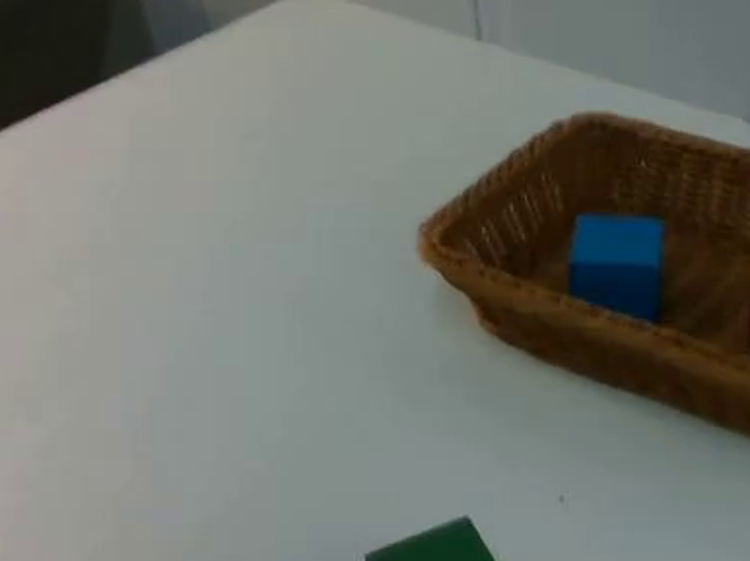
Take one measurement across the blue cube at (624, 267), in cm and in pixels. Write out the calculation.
True size ≈ 4.9 cm
Opposite edges: (570, 265), (659, 269)
Size in pixels = √((659 - 570)² + (269 - 265)²) = 89 px
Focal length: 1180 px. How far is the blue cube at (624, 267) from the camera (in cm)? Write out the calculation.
Distance = focal length × true size / size in pixels = 1180 × 4.9 / 89 = 65.0 cm
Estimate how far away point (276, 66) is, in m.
0.999
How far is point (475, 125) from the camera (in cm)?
90.4
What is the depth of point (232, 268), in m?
0.771
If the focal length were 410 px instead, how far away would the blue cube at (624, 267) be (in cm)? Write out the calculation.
Distance = focal length × true size / size in pixels = 410 × 4.9 / 89 = 22.6 cm
